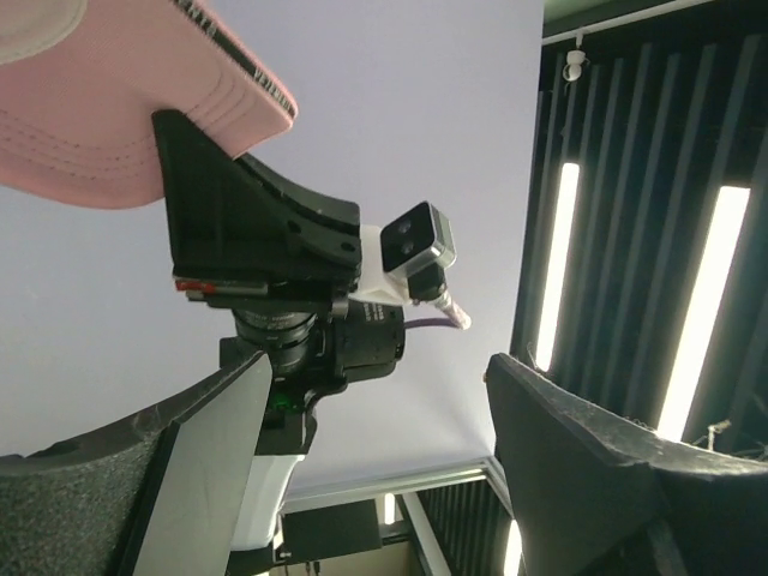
**Question:** Estimate how much forward motion is left before the fingertips draw level with the pink hat.
**Answer:** 10.6 cm

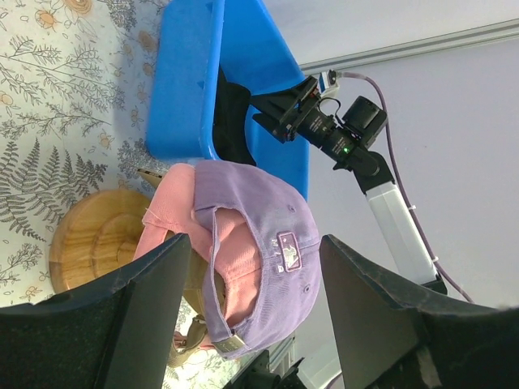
**Question:** Estimate how much forward motion is left before the fingertips draw level with the wooden stand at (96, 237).
**Answer:** 10.5 cm

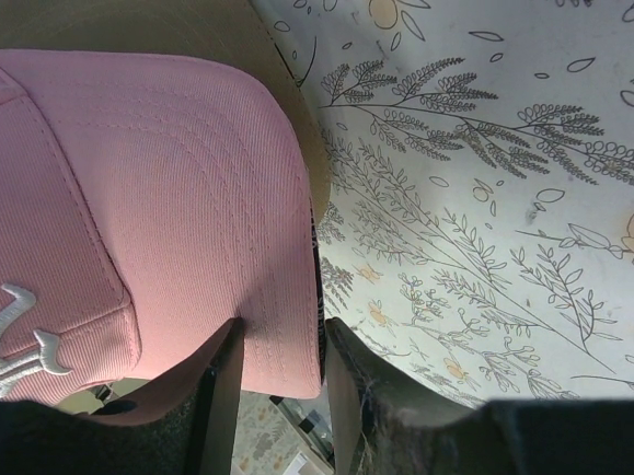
**Question:** Estimate how much forward motion is left before the fingertips draw level with the pink hat.
**Answer:** 3.3 cm

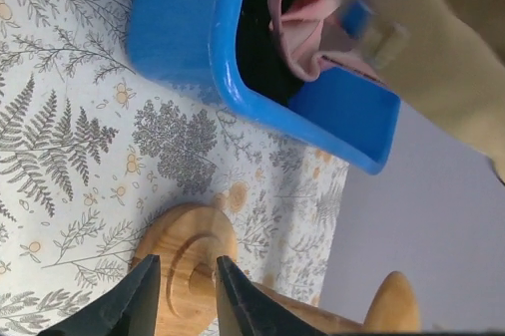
**Question:** Estimate how much forward motion is left before the fingertips draw level with the blue bin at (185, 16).
**Answer:** 18.2 cm

